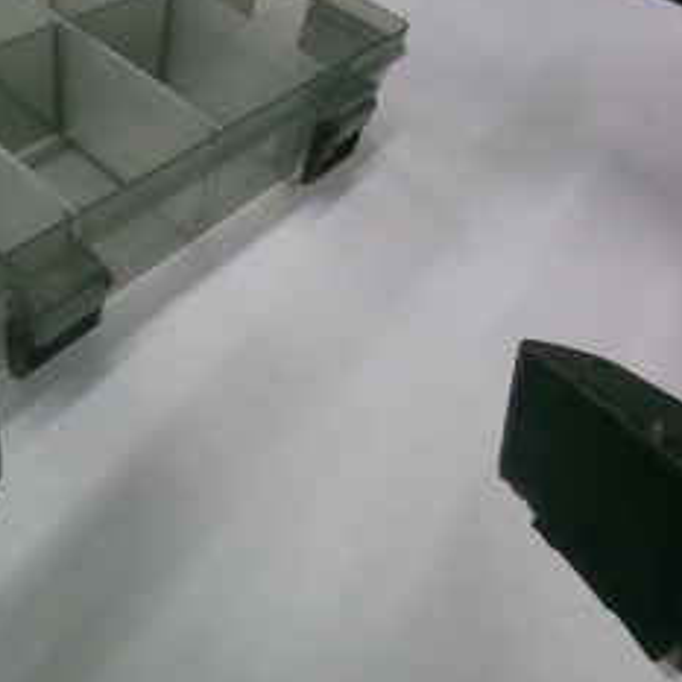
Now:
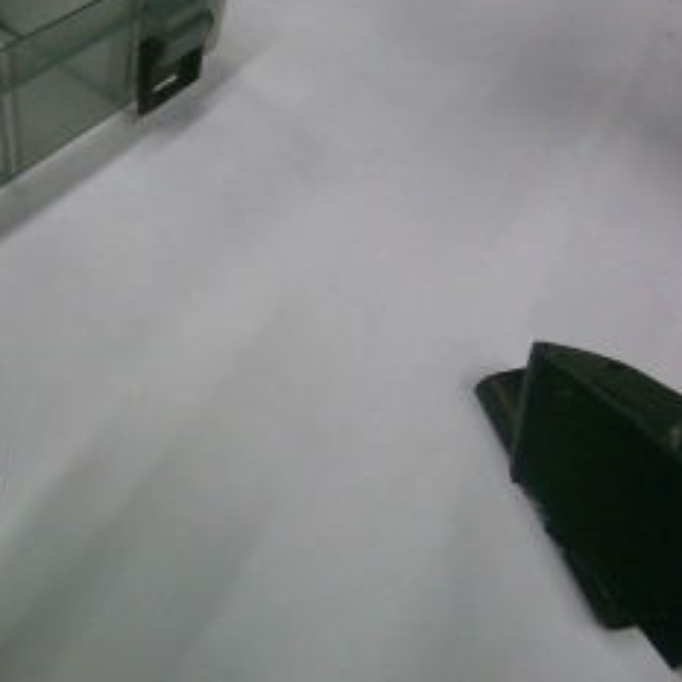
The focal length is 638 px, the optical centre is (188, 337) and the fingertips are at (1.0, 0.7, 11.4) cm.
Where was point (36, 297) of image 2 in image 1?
[220, 344]
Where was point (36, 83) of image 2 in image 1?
[237, 160]
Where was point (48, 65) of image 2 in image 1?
[249, 145]
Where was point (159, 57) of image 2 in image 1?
[331, 138]
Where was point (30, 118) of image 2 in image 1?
[222, 189]
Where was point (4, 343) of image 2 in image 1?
[194, 380]
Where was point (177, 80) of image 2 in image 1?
[332, 156]
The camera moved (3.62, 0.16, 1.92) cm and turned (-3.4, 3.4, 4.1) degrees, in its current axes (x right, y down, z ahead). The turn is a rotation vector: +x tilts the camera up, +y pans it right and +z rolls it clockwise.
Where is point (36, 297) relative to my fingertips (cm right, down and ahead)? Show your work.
Match in image 1: (220, 344)
Lens distortion: small
Corrected for the turn = (220, 344) rotated by (3.4, -3.4, -4.1) degrees = (181, 305)
Disparity in x = 181 − 36 = 145 px
Pixels from centre = 181 − 188 = -7 px
Depth = (focal length × move right − pixels from centre × move ahead) ÷ disparity = (638 × 3.62 − (-7) × 1.92) ÷ 145 = (2309.56 − (-13.44)) ÷ 145 = 2323 ÷ 145 = 16.0 cm
Right of the camera = (x − centre x) × depth ÷ focal length = (36 − 188) × 16.0 ÷ 638 = -3.8 cm
Down from the camera = (y − centre y) × depth ÷ focal length = (297 − 337) × 16.0 ÷ 638 = -1.0 cm
From the fingertips = (right, down, depth) − fingertips = (-3.8, -1.0, 16.0) − (1.0, 0.7, 11.4) = (-4.8, -1.7, 4.6) cm
Between the fingers? no
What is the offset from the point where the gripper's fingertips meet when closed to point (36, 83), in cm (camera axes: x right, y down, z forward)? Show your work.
Match in image 1: (237, 160)
Lens distortion: small
Corrected for the turn = (237, 160) rotated by (3.4, -3.4, -4.1) degrees = (185, 117)
Disparity in x = 185 − 36 = 149 px
Pixels from centre = 185 − 188 = -3 px
Depth = (focal length × move right − pixels from centre × move ahead) ÷ disparity = (638 × 3.62 − (-3) × 1.92) ÷ 149 = (2309.56 − (-5.76)) ÷ 149 = 2315.32 ÷ 149 = 15.5 cm
Right of the camera = (x − centre x) × depth ÷ focal length = (36 − 188) × 15.5 ÷ 638 = -3.7 cm
Down from the camera = (y − centre y) × depth ÷ focal length = (83 − 337) × 15.5 ÷ 638 = -6.2 cm
From the fingertips = (right, down, depth) − fingertips = (-3.7, -6.2, 15.5) − (1.0, 0.7, 11.4) = (-4.7, -6.9, 4.1) cm
Between the fingers? no
